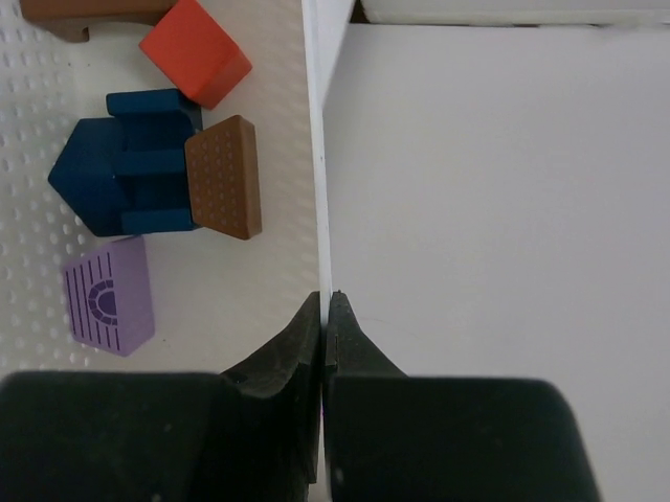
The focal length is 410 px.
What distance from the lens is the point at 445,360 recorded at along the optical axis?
1.379 feet

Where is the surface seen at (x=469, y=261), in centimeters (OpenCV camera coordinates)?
(13.1, 1.5, 42.8)

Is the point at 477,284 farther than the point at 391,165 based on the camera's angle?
No

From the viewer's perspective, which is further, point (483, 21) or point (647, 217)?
point (483, 21)

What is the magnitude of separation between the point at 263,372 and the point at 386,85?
1.543 ft

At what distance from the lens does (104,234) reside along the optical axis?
21.8 centimetres

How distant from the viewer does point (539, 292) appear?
402 mm

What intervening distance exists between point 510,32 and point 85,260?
0.466 metres

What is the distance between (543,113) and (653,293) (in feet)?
0.669

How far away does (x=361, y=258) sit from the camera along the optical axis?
0.466 m

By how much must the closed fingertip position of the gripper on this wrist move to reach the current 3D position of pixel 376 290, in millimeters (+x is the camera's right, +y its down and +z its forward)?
(41, 28, 307)

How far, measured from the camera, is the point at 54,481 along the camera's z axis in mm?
29

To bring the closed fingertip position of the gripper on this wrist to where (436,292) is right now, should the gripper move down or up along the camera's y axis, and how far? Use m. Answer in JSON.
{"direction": "down", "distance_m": 0.028}

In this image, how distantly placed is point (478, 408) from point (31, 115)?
240 millimetres

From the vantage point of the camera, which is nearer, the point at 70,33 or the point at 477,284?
the point at 70,33

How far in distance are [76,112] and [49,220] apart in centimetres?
5.9

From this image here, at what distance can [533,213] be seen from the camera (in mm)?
415

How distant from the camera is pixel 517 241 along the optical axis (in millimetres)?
416

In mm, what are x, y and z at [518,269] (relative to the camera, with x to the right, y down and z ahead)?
(176, 21, 412)

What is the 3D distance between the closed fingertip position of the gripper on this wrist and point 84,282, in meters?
0.140

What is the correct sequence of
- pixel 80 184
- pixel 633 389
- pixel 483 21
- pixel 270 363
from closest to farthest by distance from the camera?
pixel 270 363 < pixel 80 184 < pixel 633 389 < pixel 483 21

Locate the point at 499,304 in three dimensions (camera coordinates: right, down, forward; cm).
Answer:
(15.7, 5.7, 41.2)

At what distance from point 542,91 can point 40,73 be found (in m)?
0.433

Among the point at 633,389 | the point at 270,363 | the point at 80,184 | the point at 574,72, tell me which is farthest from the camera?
the point at 574,72

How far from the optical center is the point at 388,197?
46.7 centimetres

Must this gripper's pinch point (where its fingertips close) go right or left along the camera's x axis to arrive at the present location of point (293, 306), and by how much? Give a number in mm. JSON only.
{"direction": "left", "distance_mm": 20}

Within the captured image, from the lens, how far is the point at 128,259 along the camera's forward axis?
0.213 m
